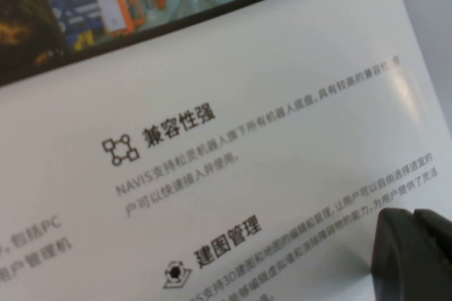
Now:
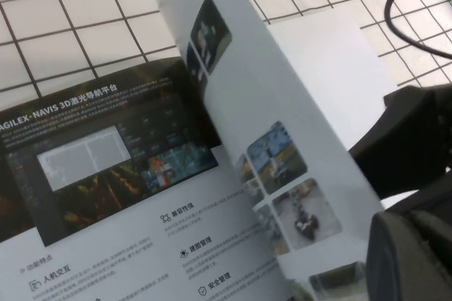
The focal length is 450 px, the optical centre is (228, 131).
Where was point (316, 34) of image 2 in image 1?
out of view
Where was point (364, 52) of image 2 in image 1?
out of view
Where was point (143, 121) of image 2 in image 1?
out of view
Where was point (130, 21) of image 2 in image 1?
out of view
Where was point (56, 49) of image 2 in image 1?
out of view
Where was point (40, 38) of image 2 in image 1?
out of view
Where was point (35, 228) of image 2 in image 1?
out of view
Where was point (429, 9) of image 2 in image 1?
out of view
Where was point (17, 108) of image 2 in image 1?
out of view
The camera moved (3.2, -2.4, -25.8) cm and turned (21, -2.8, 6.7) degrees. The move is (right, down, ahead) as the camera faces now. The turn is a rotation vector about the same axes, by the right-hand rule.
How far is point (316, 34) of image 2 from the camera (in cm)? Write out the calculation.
Match in image 1: out of view, so can't triangulate
Depth ~ 52.4 cm
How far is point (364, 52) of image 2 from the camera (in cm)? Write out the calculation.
Match in image 1: out of view, so can't triangulate
Depth ~ 53.6 cm
